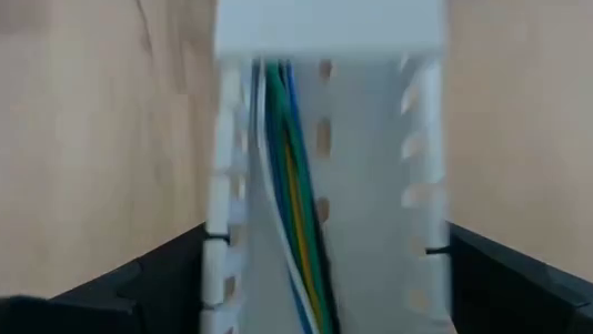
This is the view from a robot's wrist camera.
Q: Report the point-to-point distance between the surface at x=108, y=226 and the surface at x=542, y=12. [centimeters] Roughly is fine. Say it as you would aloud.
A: eighteen centimetres
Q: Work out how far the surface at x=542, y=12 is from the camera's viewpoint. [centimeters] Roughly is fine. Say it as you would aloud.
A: fourteen centimetres
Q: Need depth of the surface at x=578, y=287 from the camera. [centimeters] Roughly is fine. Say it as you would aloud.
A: six centimetres
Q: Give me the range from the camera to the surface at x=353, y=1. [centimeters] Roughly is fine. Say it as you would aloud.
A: eight centimetres
